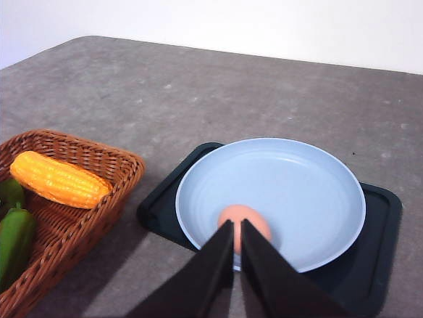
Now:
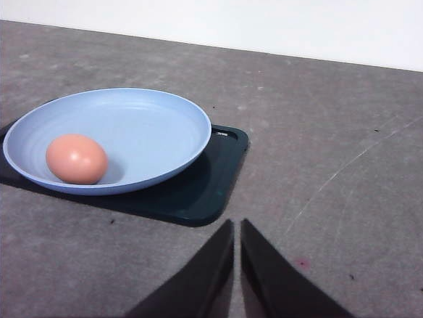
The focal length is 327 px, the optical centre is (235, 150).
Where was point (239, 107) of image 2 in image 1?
[382, 155]
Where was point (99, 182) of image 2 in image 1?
hidden
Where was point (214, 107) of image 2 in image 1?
[353, 154]
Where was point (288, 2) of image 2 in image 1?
out of view
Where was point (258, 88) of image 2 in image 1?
[402, 125]
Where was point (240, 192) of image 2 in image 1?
[399, 279]
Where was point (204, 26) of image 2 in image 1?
[334, 45]
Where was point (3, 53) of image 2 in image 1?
[150, 83]
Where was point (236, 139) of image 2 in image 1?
[388, 205]
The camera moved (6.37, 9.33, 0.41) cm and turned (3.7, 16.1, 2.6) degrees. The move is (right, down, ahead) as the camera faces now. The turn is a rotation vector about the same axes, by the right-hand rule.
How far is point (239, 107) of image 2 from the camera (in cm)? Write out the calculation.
Same point in image 1: (382, 155)
Lens distortion: small
Without the rotation = (382, 155) rotated by (-3.7, -16.1, -2.6) degrees = (282, 171)
Disparity in y = 171 − 107 = 64 px
Pixels from centre = 171 − 150 = 21 px
Depth = (focal length × move down − pixels from centre × move ahead) ÷ disparity = (327 × 9.33 − 21 × 0.41) ÷ 64 = (3050.91 − 8.61) ÷ 64 = 3042.3 ÷ 64 = 47.5 cm
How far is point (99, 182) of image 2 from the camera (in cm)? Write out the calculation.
Same point in image 1: hidden, so can't triangulate
Estimated depth ≈ 30.8 cm
